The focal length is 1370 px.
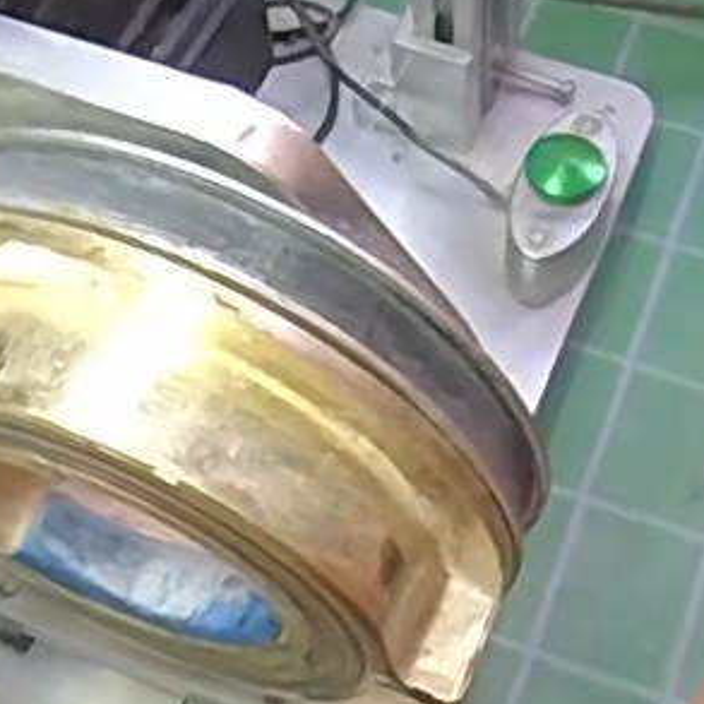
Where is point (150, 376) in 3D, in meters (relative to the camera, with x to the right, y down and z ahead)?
(-0.028, 0.003, 0.198)

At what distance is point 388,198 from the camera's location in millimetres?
434

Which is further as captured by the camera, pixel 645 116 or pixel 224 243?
pixel 645 116

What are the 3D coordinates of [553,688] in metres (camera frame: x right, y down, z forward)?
(0.053, 0.088, 0.364)

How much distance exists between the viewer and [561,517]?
0.391 meters

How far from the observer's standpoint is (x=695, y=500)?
388mm

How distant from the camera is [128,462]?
0.192 metres

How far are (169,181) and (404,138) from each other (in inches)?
9.47

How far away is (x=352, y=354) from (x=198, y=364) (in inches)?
0.89

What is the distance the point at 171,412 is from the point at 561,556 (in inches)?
8.32

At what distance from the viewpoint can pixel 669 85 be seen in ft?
1.529

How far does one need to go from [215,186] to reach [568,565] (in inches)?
8.49

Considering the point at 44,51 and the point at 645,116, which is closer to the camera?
the point at 44,51

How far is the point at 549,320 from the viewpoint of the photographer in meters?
0.403

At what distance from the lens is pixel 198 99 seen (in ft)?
0.670

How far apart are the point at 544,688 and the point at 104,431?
206 millimetres

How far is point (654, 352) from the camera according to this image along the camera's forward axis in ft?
1.364

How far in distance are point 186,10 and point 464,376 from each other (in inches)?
6.71

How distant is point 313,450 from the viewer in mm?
203

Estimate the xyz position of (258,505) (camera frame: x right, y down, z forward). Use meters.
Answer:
(-0.013, 0.021, 0.196)
